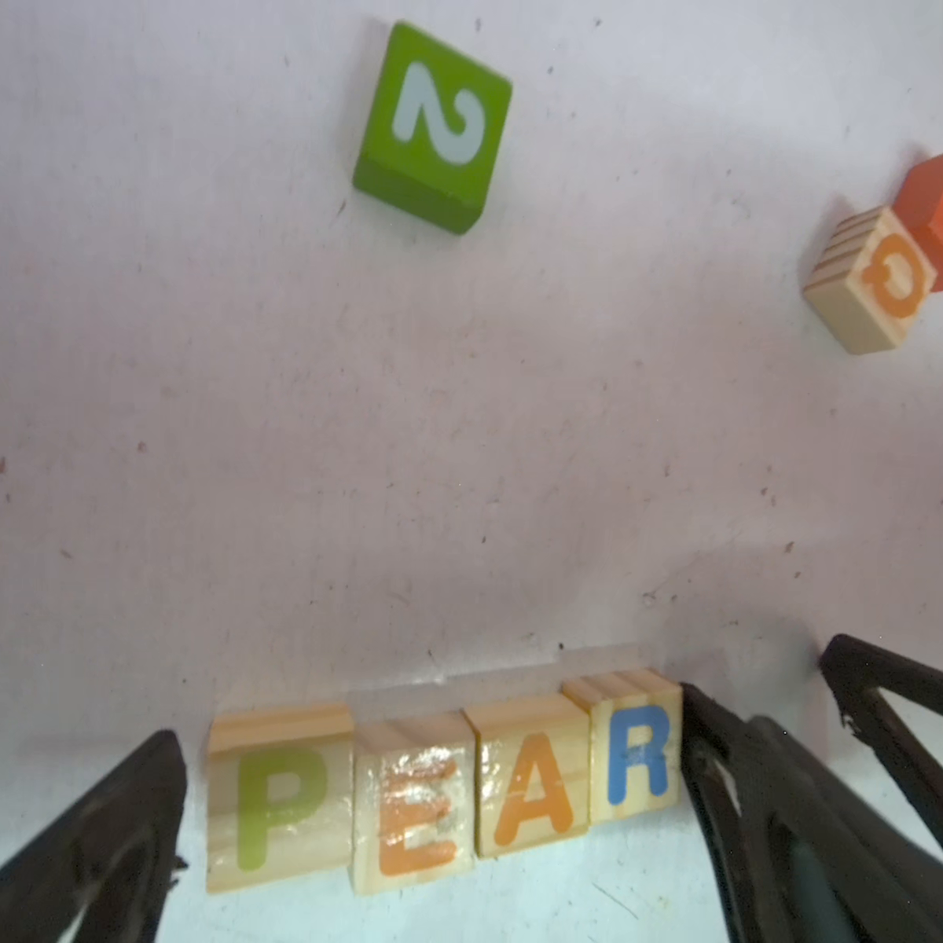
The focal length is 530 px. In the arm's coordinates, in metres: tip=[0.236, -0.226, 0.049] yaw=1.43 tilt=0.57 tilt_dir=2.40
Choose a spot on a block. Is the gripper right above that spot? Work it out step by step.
Block: pixel (276, 754)
Spot straight below the gripper: (386, 680)
Error right in the picture ≈ -0.026 m
Error up in the picture ≈ -0.006 m
Picture right, in the arm's axes = (cos(yaw), sin(yaw)) = (cos(1.43), sin(1.43)) = (0.140, 0.990)
Picture up, in the arm's axes = (-sin(yaw), cos(yaw)) = (-0.990, 0.140)
Move = error right * picture right + error up * picture up = -0.026 * (0.140, 0.990) + (-0.006) * (-0.990, 0.140) = (0.002, -0.027) m
New position = tip + move = (0.236, -0.226) + (0.002, -0.027) = (0.238, -0.253) m
Distance to move = sqrt(0.002^2 + (-0.027)^2) = 0.027 m
Lined up (within 0.02 m)? 0.027 >= 0.02, so no
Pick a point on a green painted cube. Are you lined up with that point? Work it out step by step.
Green painted cube: pixel (428, 159)
Spot straight below the gripper: (386, 680)
Error right in the picture ≈ 0.006 m
Error up in the picture ≈ 0.112 m
Picture right, in the arm's axes = (cos(yaw), sin(yaw)) = (cos(1.43), sin(1.43)) = (0.140, 0.990)
Picture up, in the arm's axes = (-sin(yaw), cos(yaw)) = (-0.990, 0.140)
Move = error right * picture right + error up * picture up = 0.006 * (0.140, 0.990) + 0.112 * (-0.990, 0.140) = (-0.110, 0.022) m
New position = tip + move = (0.236, -0.226) + (-0.110, 0.022) = (0.126, -0.204) m
Distance to move = sqrt((-0.110)^2 + 0.022^2) = 0.112 m
Lined up (within 0.02 m)? 0.112 >= 0.02, so no
